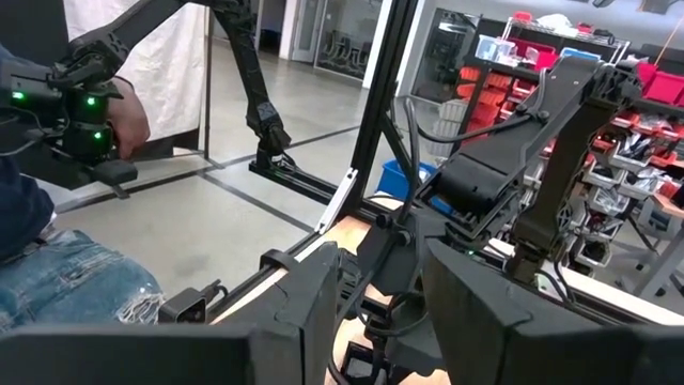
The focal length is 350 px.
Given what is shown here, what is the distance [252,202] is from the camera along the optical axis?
2.446m

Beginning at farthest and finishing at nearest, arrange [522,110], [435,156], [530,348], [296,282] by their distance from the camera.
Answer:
1. [435,156]
2. [522,110]
3. [296,282]
4. [530,348]

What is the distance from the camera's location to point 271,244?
6.739 feet

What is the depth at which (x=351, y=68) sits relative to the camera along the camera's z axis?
6.006m

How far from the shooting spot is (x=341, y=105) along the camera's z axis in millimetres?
5152

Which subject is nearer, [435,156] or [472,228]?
[472,228]

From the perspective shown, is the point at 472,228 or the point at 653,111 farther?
the point at 653,111

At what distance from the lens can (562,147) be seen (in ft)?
1.619

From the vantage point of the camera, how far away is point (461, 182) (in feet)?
1.048

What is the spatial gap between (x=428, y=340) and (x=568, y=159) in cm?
36.1

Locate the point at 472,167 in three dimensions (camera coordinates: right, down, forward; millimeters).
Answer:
(122, -27, 326)

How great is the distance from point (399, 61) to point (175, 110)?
2370 mm

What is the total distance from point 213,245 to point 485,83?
2.010m

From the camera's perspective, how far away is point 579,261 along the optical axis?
6.578 feet

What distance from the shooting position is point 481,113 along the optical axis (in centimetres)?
237.6

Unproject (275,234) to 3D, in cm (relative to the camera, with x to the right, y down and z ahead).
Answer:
(-42.6, 24.2, 215.3)

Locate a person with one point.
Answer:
(130, 116)

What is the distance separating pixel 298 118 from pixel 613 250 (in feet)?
10.910
